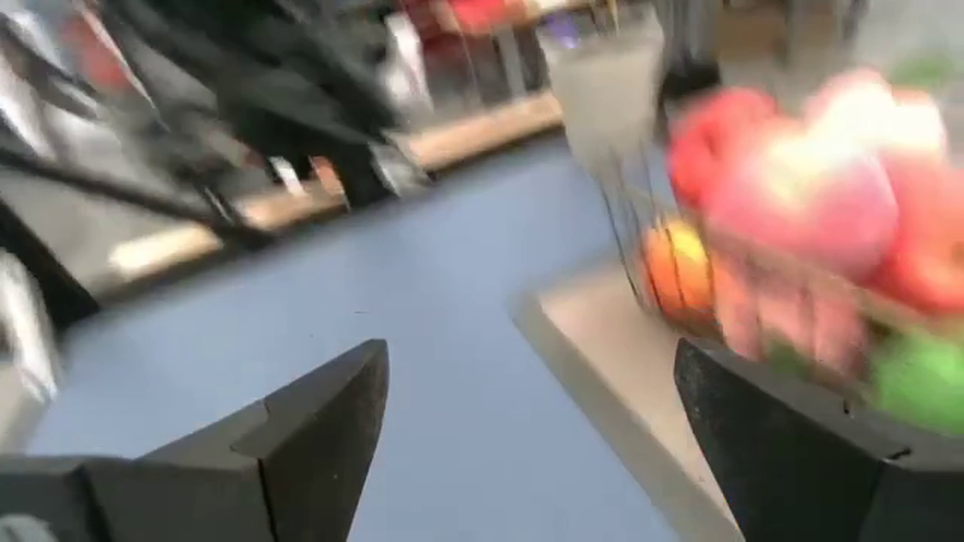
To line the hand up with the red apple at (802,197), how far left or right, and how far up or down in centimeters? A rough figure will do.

right: 13 cm, up: 1 cm

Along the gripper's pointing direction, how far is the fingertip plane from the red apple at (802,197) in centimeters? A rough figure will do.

roughly 11 cm

